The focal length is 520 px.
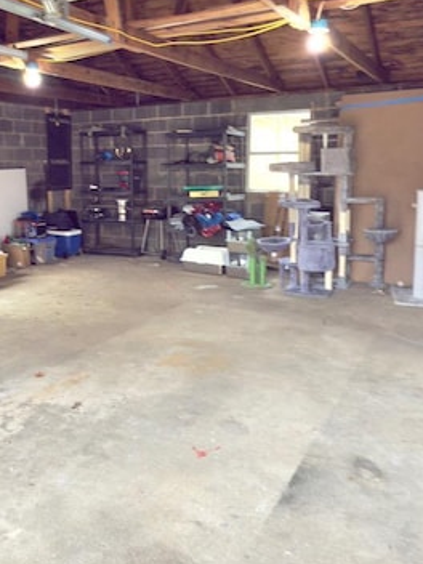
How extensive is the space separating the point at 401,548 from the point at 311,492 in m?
0.39

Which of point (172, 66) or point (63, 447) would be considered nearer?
point (63, 447)

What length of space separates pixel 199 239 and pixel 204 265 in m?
0.69

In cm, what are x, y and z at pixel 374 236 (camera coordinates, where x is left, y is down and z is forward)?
(-174, -59, 631)

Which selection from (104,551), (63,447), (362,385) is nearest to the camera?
(104,551)

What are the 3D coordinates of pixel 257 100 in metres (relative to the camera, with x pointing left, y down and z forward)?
(-0.62, -2.69, 7.54)

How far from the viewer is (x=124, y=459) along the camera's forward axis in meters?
2.65

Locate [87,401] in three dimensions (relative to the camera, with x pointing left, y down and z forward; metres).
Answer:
(0.77, 0.69, 3.21)

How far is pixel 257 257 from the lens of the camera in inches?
259

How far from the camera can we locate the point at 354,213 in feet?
22.3

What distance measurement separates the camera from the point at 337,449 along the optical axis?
2.91 meters

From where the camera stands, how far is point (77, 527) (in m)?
2.15

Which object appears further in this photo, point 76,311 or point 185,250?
point 185,250

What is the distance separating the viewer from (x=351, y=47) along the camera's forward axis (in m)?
5.55

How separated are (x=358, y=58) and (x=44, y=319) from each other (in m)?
4.35

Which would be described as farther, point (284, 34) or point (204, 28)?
point (284, 34)

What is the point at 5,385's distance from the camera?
133 inches

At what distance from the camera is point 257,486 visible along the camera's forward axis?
2543mm

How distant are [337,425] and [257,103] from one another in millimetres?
5550

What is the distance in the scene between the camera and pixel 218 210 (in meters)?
7.86

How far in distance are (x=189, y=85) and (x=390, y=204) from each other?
3.24 m

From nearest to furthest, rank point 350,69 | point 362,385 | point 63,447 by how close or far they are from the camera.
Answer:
1. point 63,447
2. point 362,385
3. point 350,69

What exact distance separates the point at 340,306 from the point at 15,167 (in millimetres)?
5067
